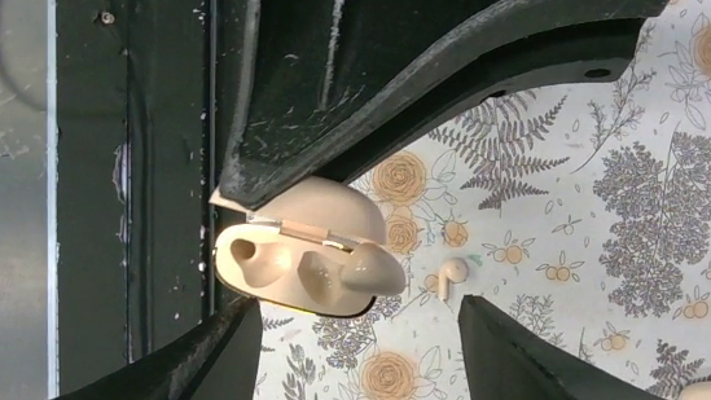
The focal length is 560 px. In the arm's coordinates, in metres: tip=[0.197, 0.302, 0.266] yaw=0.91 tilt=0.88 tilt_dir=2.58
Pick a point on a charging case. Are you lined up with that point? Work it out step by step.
Charging case: pixel (301, 253)
Where the gripper would land if lowered straight down: (366, 299)
Error right in the image ≈ -0.019 m
Error up in the image ≈ 0.013 m
Image right, in the arm's axes = (cos(yaw), sin(yaw)) = (cos(0.91), sin(0.91)) = (0.614, 0.790)
Image up, in the arm's axes = (-sin(yaw), cos(yaw)) = (-0.790, 0.614)
Move = error right * image right + error up * image up = -0.019 * (0.614, 0.790) + 0.013 * (-0.790, 0.614) = (-0.022, -0.007) m
New position = tip + move = (0.197, 0.302) + (-0.022, -0.007) = (0.175, 0.295) m
Length of the move = sqrt((-0.022)^2 + (-0.007)^2) = 0.023 m
Lined up (within 0.02 m)? 0.023 >= 0.02, so no
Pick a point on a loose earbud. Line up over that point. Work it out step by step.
Loose earbud: pixel (448, 275)
Where the gripper would land if lowered straight down: (366, 299)
Error right in the image ≈ 0.031 m
Error up in the image ≈ -0.009 m (measured in the arm's xy plane; from this camera angle, the point appears above the landing spot)
Image right, in the arm's axes = (cos(yaw), sin(yaw)) = (cos(0.91), sin(0.91)) = (0.614, 0.790)
Image up, in the arm's axes = (-sin(yaw), cos(yaw)) = (-0.790, 0.614)
Move = error right * image right + error up * image up = 0.031 * (0.614, 0.790) + (-0.009) * (-0.790, 0.614) = (0.026, 0.019) m
New position = tip + move = (0.197, 0.302) + (0.026, 0.019) = (0.223, 0.321) m
Length of the move = sqrt(0.026^2 + 0.019^2) = 0.032 m
Lined up already (within 0.02 m)? 0.032 >= 0.02, so no
